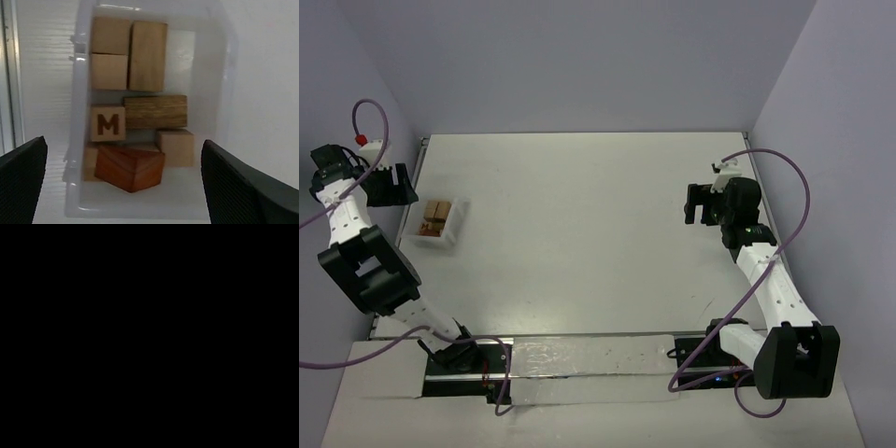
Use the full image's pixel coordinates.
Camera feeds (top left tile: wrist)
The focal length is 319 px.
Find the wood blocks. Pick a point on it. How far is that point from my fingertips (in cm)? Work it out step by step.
Where the fingertips would meet: pixel (121, 144), depth ≈ 14.9 cm
Wood blocks: pixel (148, 56), depth ≈ 27.4 cm
Forward = object depth - fingertip depth = 27.4 - 14.9 = 12.5 cm
Right of the fingertips ≈ 1.8 cm
Down from the fingertips ≈ -6.1 cm
Distance = √(forward² + right² + down²) = √(12.5² + 1.8² + (-6.1)²) = 14.0 cm
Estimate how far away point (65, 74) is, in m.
0.30
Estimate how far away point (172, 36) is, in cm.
30.6
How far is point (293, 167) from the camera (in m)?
0.34
